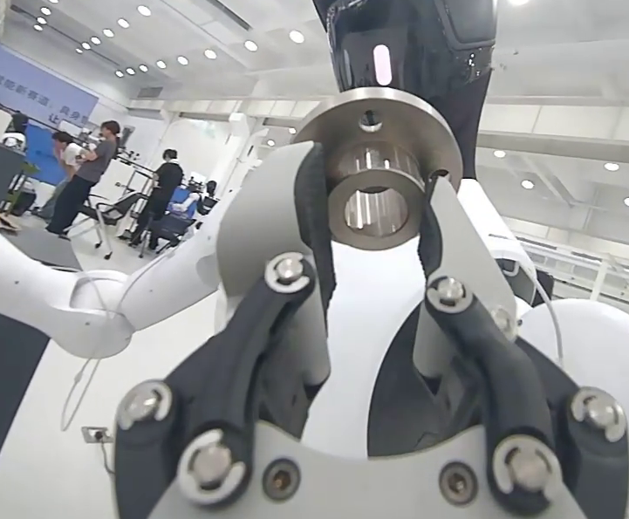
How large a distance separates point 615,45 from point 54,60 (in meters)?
9.581

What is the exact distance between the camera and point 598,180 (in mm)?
6514

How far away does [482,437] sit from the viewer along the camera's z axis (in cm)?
6.7

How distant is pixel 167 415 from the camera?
0.250ft

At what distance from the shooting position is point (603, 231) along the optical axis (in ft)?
23.970

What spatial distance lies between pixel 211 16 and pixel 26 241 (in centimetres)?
778.3

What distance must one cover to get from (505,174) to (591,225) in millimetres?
1906

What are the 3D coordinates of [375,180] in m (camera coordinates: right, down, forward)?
(0.018, -0.023, 0.123)

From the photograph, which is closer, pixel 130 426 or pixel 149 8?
pixel 130 426

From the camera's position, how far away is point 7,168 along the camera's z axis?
2959mm

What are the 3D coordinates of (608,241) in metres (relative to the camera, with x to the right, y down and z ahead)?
(5.569, -0.276, 7.297)

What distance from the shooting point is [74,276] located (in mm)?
697

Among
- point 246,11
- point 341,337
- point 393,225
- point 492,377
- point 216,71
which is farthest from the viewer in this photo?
point 216,71

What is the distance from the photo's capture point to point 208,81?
8.691 metres

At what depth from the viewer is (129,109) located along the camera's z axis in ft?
27.019

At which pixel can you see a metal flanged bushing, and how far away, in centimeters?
(385, 131), 12.7 centimeters

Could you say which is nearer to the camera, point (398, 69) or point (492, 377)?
point (492, 377)

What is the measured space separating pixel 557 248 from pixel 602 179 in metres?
1.768
